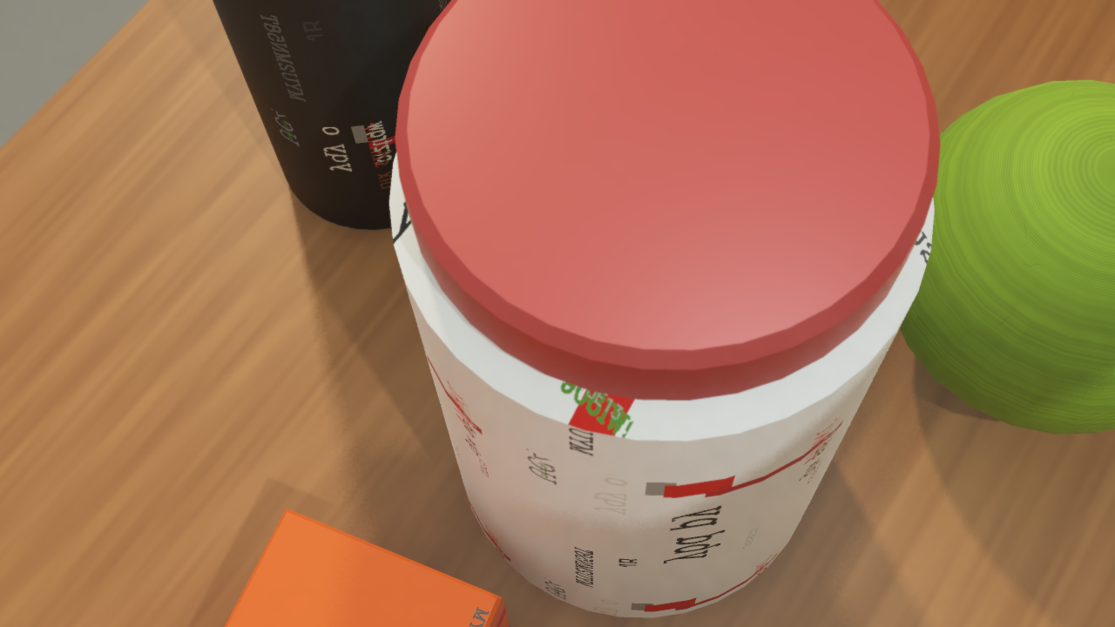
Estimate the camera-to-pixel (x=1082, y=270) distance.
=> 254mm
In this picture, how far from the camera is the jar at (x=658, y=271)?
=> 173mm
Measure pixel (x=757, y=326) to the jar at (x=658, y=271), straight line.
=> 15mm
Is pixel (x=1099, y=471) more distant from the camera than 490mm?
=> No
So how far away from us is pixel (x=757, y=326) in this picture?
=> 169mm
